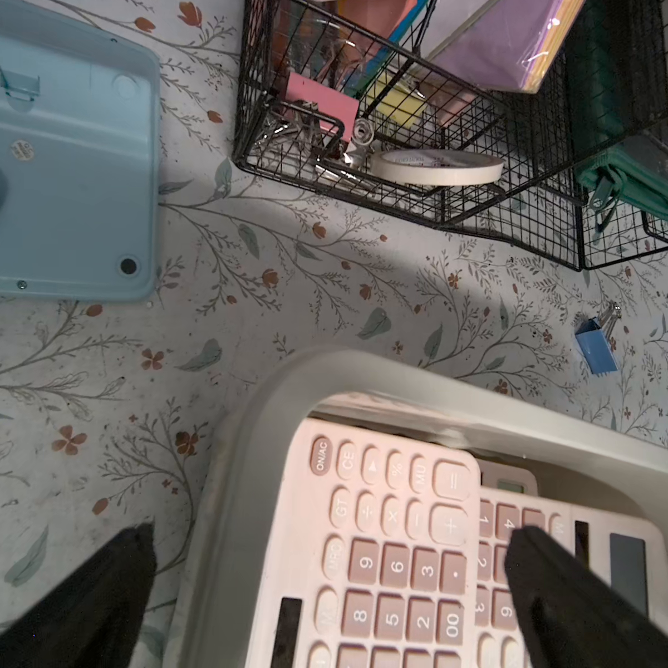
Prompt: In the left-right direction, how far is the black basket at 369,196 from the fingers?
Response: 36 mm right to line up with the black basket at 369,196.

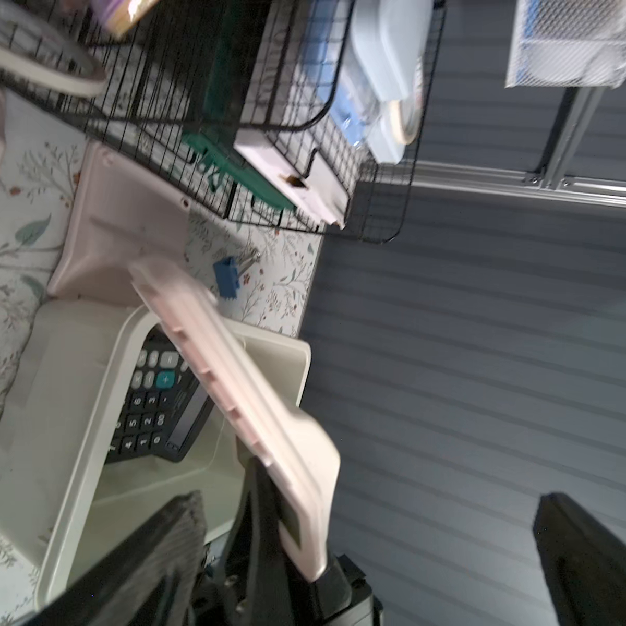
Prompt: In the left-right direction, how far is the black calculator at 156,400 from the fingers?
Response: 234 mm left to line up with the black calculator at 156,400.

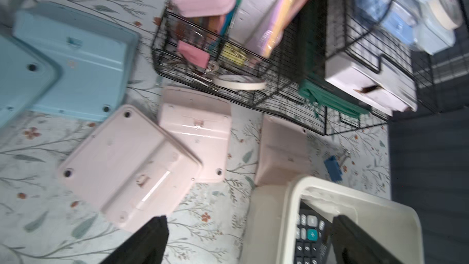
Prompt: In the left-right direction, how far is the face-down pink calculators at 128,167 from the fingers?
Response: 155 mm left to line up with the face-down pink calculators at 128,167.

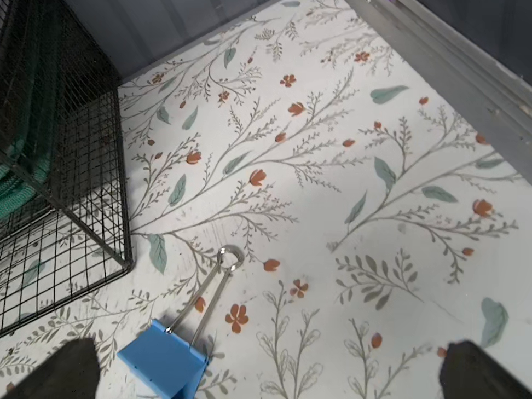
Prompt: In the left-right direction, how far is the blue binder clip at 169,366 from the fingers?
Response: 64 mm left to line up with the blue binder clip at 169,366.

